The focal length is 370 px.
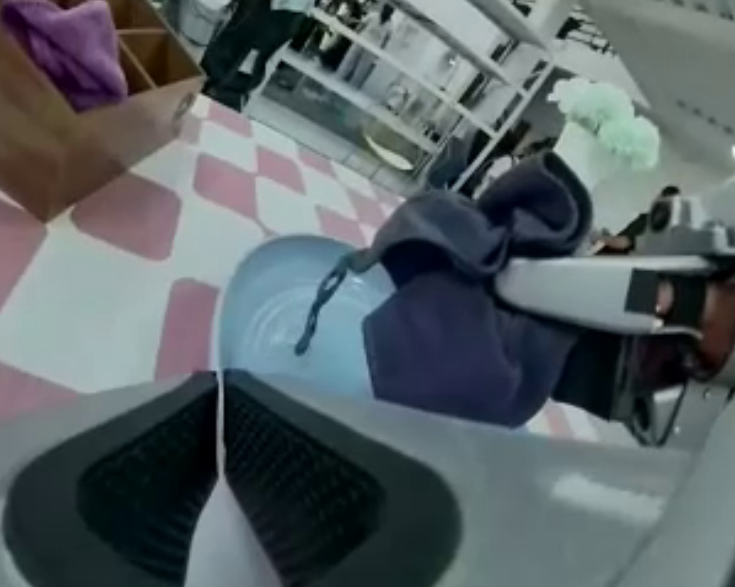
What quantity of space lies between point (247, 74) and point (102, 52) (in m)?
2.259

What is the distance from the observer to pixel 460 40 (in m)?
2.491

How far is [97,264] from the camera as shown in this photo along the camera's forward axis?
0.553ft

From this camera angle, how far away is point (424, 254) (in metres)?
0.197

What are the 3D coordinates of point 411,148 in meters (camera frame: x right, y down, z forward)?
(0.451, -1.272, 3.329)

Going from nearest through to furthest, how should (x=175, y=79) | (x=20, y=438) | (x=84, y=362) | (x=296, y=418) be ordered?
(x=20, y=438)
(x=296, y=418)
(x=84, y=362)
(x=175, y=79)

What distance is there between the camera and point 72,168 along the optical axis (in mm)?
147

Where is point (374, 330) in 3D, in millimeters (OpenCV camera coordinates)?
(4, 19, 203)

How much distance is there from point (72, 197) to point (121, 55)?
0.108 m

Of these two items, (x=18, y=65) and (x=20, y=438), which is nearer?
(x=20, y=438)

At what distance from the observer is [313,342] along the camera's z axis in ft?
0.809

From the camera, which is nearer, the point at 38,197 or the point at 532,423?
the point at 38,197

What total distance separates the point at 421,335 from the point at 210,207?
0.622 feet

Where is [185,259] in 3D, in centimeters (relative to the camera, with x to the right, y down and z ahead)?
(-11.4, -1.9, 22.0)

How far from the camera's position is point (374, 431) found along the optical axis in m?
0.082

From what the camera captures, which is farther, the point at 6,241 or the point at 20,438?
the point at 6,241

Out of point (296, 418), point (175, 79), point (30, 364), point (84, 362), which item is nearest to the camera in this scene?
point (296, 418)

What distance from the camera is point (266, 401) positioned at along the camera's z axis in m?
0.097

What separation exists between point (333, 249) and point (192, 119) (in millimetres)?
242

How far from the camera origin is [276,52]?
204.1cm

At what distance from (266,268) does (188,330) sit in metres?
0.066

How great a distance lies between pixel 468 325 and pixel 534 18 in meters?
4.102

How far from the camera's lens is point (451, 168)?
3.147 meters
